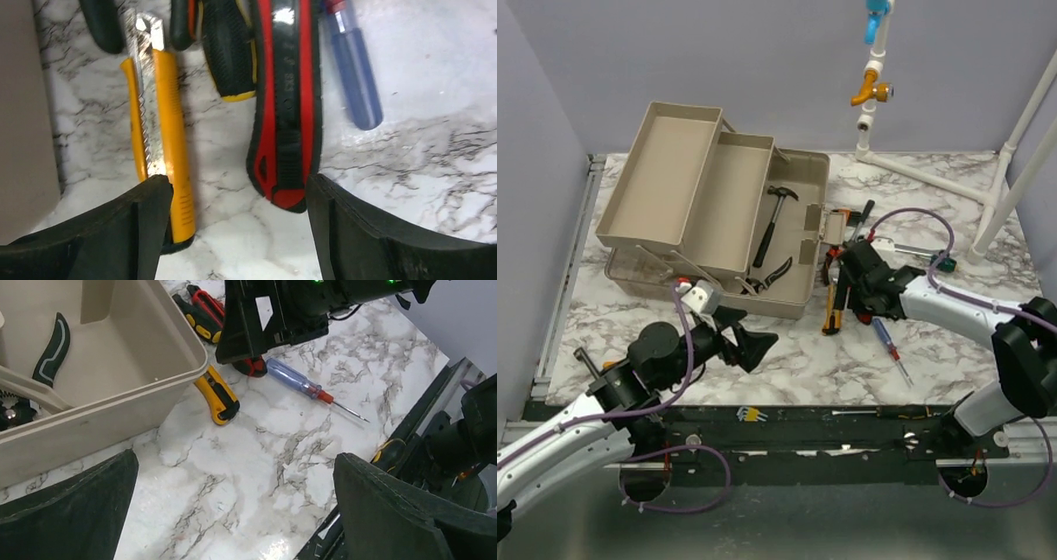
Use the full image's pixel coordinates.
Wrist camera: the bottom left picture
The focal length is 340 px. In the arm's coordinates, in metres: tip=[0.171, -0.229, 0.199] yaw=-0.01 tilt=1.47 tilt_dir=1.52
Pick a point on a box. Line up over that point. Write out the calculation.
Box: pixel (145, 336)
Going straight down, the gripper lands at: (159, 550)
Offset right in the picture ~ -0.052 m
Offset up in the picture ~ 0.186 m
Picture right, in the arm's axes = (cos(yaw), sin(yaw)) = (cos(-0.01), sin(-0.01)) = (1.000, -0.010)
Picture up, in the arm's axes = (-sin(yaw), cos(yaw)) = (0.010, 1.000)
Move = offset right * picture right + offset up * picture up = -0.052 * (1.000, -0.010) + 0.186 * (0.010, 1.000) = (-0.050, 0.187) m
Goal = tip + move = (0.171, -0.229) + (-0.050, 0.187) = (0.121, -0.042) m
Distance to move = sqrt((-0.050)**2 + 0.187**2) = 0.194 m
Lined up to begin with (within 0.02 m)? 0.194 >= 0.02, so no
